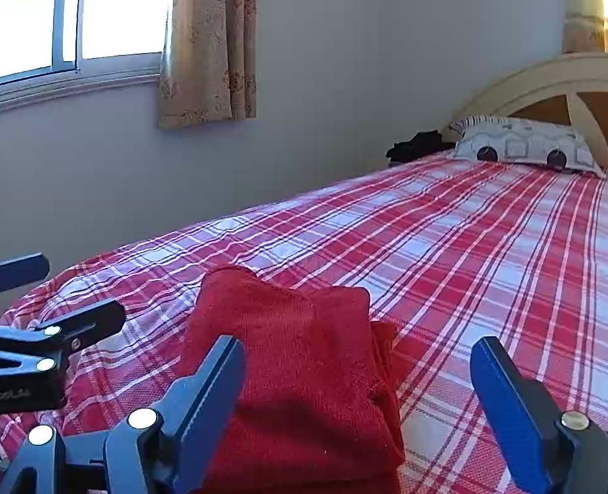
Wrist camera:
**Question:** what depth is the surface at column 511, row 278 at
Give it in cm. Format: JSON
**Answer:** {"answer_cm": 51}

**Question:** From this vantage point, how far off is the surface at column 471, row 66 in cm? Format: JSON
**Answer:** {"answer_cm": 167}

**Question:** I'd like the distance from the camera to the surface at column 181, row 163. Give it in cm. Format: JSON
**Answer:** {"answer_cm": 144}

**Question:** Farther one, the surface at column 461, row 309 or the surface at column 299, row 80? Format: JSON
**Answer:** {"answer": "surface at column 299, row 80"}

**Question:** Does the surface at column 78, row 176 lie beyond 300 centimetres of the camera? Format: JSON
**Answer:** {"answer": false}

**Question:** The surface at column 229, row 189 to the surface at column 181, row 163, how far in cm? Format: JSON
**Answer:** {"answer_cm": 26}

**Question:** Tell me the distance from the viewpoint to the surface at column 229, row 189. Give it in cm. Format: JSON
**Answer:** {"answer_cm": 162}

